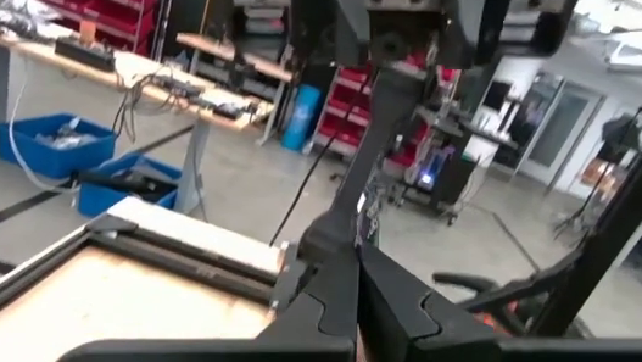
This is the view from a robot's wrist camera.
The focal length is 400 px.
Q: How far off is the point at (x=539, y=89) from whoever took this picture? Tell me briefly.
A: From the viewpoint of this photo, the point at (x=539, y=89) is 4.82 m away.
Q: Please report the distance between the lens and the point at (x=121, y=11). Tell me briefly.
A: Relative to the camera, the point at (x=121, y=11) sits at a depth of 4.11 m.
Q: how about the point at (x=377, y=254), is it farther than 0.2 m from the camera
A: No.
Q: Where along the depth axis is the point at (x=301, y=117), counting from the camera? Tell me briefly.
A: Seen from the camera, the point at (x=301, y=117) lies at a depth of 4.30 m.
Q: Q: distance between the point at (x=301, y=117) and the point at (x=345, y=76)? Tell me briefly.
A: The point at (x=301, y=117) and the point at (x=345, y=76) sit about 0.64 m from each other.
